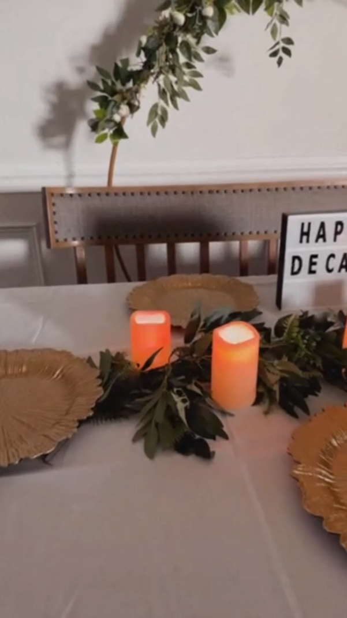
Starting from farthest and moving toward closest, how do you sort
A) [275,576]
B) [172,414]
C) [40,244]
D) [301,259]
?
1. [40,244]
2. [301,259]
3. [172,414]
4. [275,576]

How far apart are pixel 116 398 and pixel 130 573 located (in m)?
0.26

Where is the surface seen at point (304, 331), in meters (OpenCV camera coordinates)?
(0.20, 0.03, 0.87)

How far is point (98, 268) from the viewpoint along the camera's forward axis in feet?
5.71

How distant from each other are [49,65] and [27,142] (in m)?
0.21

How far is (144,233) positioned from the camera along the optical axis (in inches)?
52.6

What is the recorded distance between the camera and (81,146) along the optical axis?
1.56 metres

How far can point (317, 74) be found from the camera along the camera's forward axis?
5.04 feet

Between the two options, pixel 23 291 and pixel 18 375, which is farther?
pixel 23 291

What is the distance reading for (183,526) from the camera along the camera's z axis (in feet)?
1.92

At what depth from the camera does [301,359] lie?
82 centimetres

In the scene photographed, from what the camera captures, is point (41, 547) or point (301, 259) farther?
point (301, 259)

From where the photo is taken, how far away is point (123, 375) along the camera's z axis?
775 mm

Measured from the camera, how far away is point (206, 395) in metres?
0.75

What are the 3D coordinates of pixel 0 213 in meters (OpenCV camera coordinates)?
(-0.50, -0.28, 1.62)

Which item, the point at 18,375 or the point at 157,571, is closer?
the point at 157,571

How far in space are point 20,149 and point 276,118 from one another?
2.38 ft

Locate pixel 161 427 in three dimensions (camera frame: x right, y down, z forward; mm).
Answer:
(-14, 148, 694)

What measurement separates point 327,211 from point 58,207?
0.63 metres

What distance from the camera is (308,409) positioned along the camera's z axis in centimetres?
76

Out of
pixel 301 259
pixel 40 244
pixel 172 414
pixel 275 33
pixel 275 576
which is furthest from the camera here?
pixel 40 244

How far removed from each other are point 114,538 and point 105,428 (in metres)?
0.18

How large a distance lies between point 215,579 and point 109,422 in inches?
10.5
